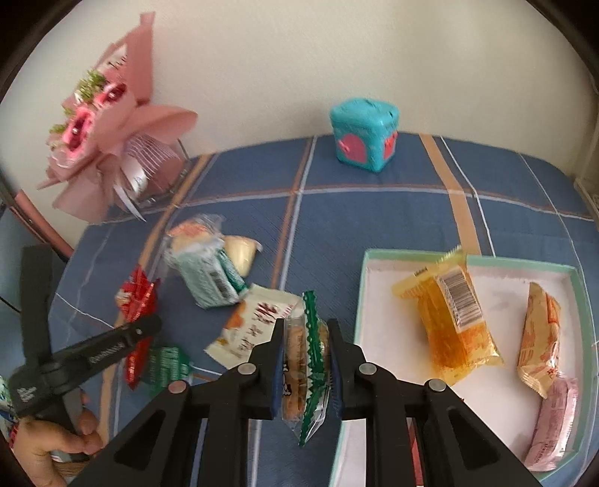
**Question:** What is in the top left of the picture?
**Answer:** It is a bouquet of flowers in wrapping paper.

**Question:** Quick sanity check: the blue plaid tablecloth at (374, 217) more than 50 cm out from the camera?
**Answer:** No.

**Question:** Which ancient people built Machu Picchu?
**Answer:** The Inca built Machu Picchu.

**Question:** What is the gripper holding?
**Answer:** It is holding a clear snack packet with green edges.

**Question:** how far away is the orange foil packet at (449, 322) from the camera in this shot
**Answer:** 14 cm.

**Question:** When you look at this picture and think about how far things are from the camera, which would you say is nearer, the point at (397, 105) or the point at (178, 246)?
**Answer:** The point at (178, 246).

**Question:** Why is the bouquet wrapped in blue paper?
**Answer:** The bouquet's wrapping is actually pink, not blue.

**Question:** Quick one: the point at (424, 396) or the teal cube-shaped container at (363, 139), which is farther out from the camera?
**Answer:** The teal cube-shaped container at (363, 139).

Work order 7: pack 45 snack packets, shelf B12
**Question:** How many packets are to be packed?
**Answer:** 45 snack packets

